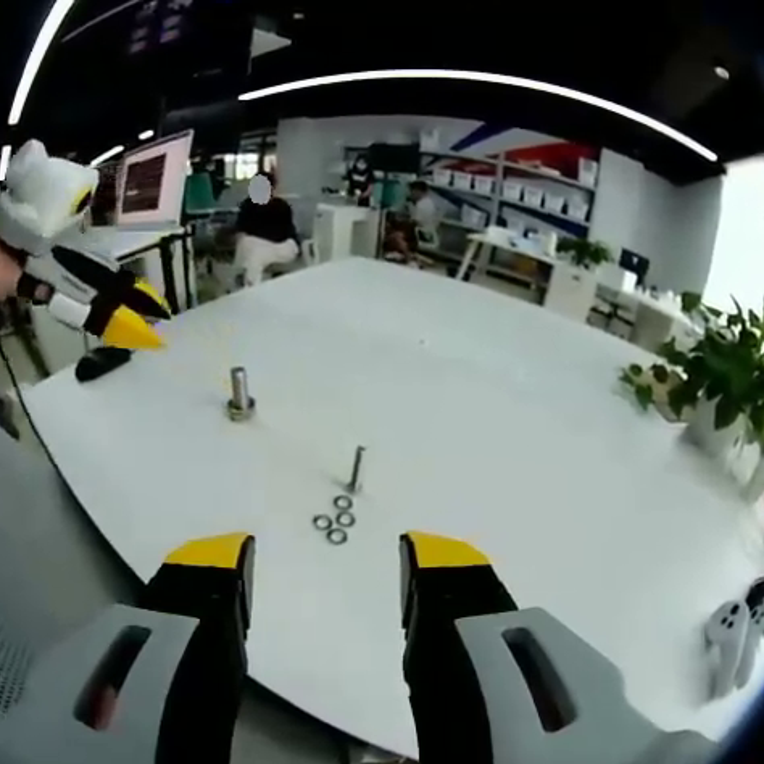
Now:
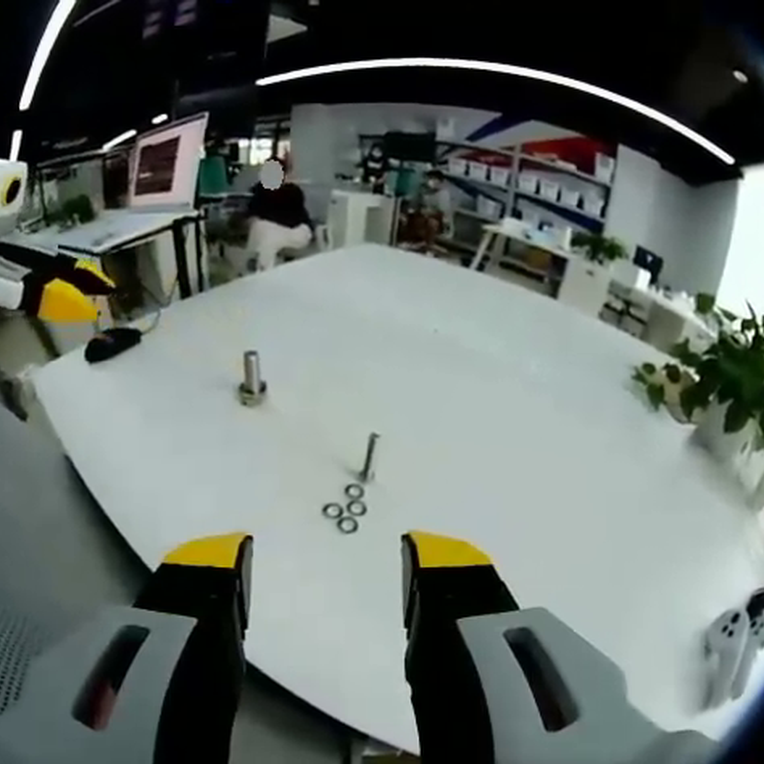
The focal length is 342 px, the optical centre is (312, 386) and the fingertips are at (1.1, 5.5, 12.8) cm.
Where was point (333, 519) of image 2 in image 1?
[322, 530]
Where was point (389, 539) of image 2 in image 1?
[379, 548]
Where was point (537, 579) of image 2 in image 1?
[534, 580]
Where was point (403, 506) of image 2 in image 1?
[393, 515]
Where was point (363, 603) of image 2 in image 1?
[355, 612]
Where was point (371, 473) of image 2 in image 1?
[358, 484]
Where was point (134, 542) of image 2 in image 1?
[126, 556]
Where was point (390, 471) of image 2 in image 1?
[378, 482]
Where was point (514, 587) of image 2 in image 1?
[511, 588]
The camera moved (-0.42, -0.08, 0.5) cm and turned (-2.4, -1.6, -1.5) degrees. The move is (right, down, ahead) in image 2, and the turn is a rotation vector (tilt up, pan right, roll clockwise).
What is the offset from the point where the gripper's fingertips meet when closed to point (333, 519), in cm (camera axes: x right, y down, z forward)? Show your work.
In image 1: (322, 530)
Lens distortion: small
Without the rotation = (322, 530) rotated by (2.4, 1.6, 1.5) degrees = (328, 514)
Shift in x = 328 - 333 = -5 px, too small to triangulate
Depth ≈ 29.2 cm
Right of the camera ≈ 1.9 cm
Down from the camera ≈ 12.0 cm
Offset = (right, down, depth) - fingertips = (1.9, 12.0, 29.2) - (1.1, 5.5, 12.8) = (0.8, 6.5, 16.4) cm
Between the fingers? no
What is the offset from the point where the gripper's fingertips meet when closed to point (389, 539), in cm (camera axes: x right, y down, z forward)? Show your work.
In image 1: (379, 548)
Lens distortion: too large to triangulate
Depth ≈ 27.5 cm
Right of the camera ≈ 6.8 cm
Down from the camera ≈ 13.5 cm
Offset = (right, down, depth) - fingertips = (6.8, 13.5, 27.5) - (1.1, 5.5, 12.8) = (5.7, 8.0, 14.7) cm
Between the fingers? no
